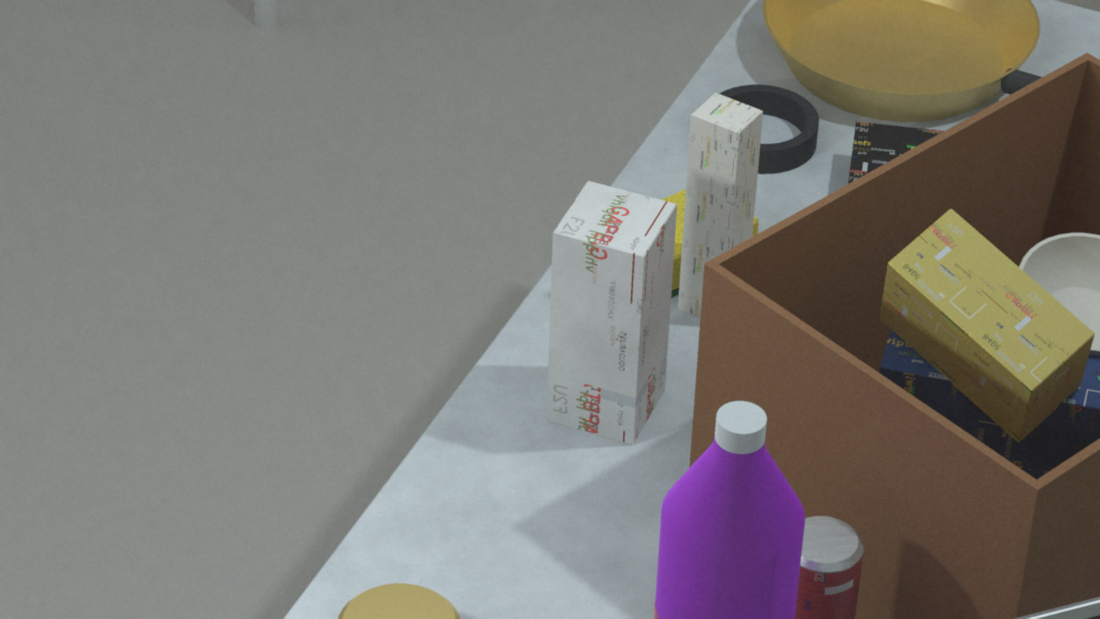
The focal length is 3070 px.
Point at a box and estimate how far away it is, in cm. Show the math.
Pixel: (610, 311)
Endpoints: (601, 435), (617, 188)
Size in pixels = √((617 − 601)² + (435 − 188)²) = 248 px
Actual size ≈ 19.0 cm
Distance from the camera = focal length × actual size / size in pixels = 3070 × 19.0 / 248 = 235.2 cm
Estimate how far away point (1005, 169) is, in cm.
229.3
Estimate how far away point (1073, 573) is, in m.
2.017
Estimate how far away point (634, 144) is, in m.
3.745
